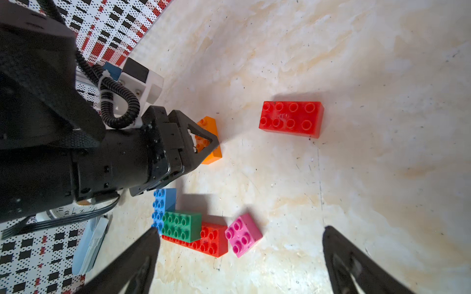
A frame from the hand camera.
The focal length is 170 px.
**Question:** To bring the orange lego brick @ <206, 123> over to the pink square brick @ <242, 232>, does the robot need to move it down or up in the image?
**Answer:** down

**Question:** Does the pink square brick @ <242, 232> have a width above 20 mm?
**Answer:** yes

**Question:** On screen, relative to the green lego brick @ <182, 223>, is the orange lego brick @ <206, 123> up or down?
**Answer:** up

